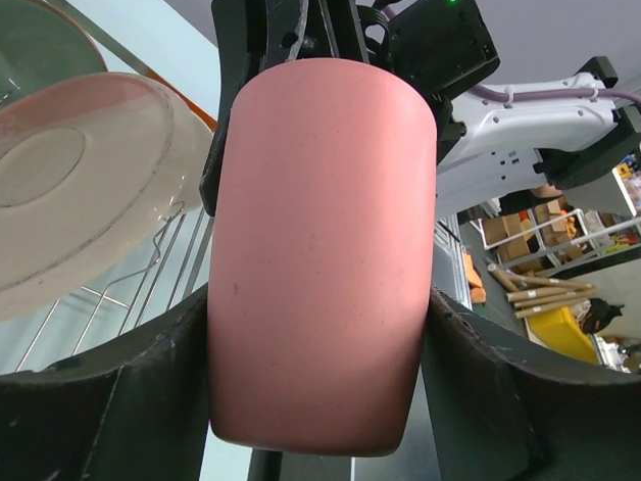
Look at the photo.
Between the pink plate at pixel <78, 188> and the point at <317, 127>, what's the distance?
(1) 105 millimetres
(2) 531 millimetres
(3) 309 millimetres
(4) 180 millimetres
4
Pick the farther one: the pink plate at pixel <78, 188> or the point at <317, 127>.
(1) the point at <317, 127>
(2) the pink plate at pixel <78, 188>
2
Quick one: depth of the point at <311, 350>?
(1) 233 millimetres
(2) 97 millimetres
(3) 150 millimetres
2
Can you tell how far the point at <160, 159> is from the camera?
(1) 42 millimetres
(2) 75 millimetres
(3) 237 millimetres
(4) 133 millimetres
3
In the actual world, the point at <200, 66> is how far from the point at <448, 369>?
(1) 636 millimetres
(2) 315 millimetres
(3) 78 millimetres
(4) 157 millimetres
1
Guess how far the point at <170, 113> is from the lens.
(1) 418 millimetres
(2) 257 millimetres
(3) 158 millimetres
2
